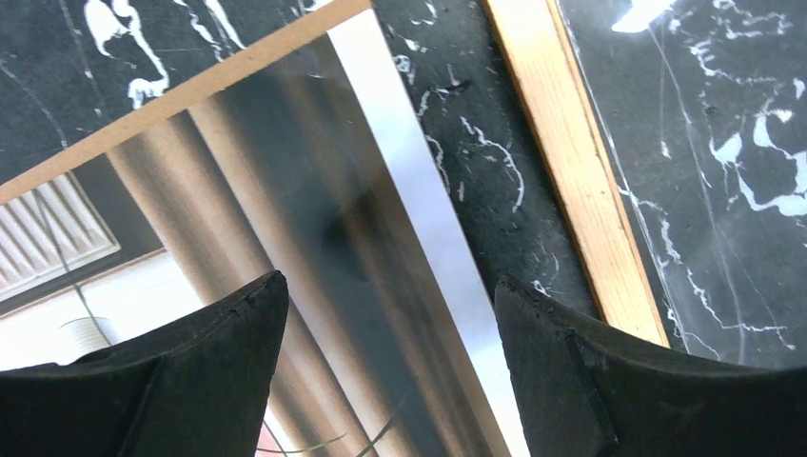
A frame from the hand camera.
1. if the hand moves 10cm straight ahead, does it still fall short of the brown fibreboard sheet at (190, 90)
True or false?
false
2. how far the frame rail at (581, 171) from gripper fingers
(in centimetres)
7.4cm
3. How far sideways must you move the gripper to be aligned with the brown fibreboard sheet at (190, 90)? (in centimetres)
left by 7.6cm
